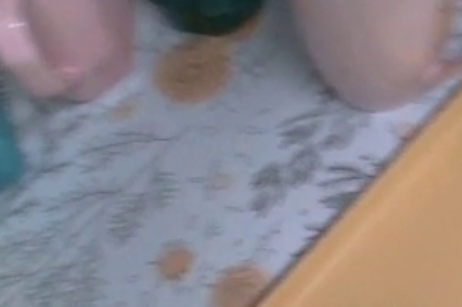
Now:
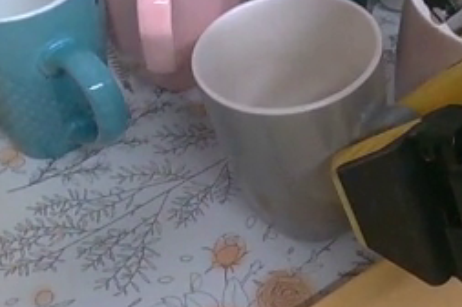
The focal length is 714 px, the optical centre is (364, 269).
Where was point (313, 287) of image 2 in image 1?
[267, 276]
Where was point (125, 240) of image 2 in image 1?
[68, 275]
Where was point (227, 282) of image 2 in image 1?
[179, 293]
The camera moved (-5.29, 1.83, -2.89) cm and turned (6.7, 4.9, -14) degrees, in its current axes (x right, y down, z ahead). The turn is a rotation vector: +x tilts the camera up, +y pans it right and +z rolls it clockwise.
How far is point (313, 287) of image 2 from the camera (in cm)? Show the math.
Match in image 1: (267, 276)
Lens distortion: small
Corrected for the turn = (267, 276) rotated by (-6.7, -4.9, 14) degrees = (195, 328)
Shift in x = 195 − 313 = -118 px
Pixels from centre = 195 − 364 = -169 px
Depth = (focal length × move right − pixels from centre × move ahead) ÷ shift = (714 × (-5.29) − (-169) × (-2.89)) ÷ (-118) = (-3777.06 − 488.41) ÷ (-118) = -4265.47 ÷ (-118) = 36.1 cm
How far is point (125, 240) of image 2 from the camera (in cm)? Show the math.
Match in image 1: (68, 275)
Lens distortion: small
Corrected for the turn = (68, 275) rotated by (-6.7, -4.9, 14) degrees = (-9, 277)
Shift in x = -9 − 125 = -134 px
Pixels from centre = -9 − 364 = -373 px
Depth = (focal length × move right − pixels from centre × move ahead) ÷ shift = (714 × (-5.29) − (-373) × (-2.89)) ÷ (-134) = (-3777.06 − 1077.97) ÷ (-134) = -4855.03 ÷ (-134) = 36.2 cm
